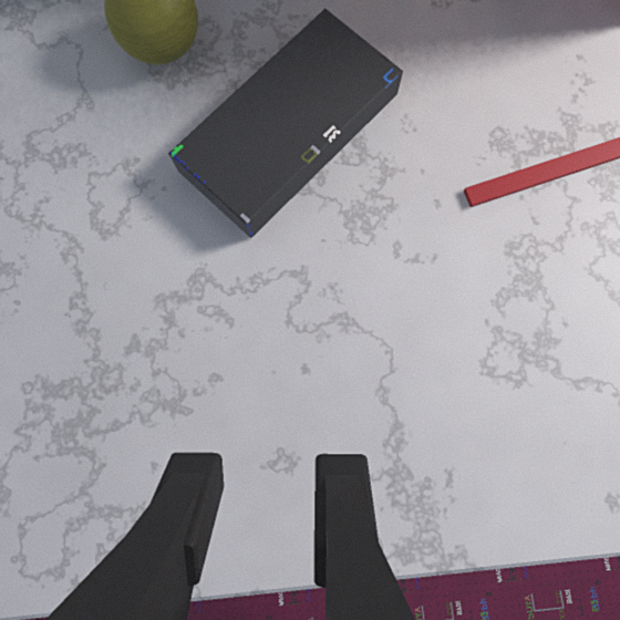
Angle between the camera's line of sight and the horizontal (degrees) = 78 deg
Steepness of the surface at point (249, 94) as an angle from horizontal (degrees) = 0 deg
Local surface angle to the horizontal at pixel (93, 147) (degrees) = 0 deg
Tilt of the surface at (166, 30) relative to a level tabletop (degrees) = 64 deg
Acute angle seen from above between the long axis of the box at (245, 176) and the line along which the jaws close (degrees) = 47 deg
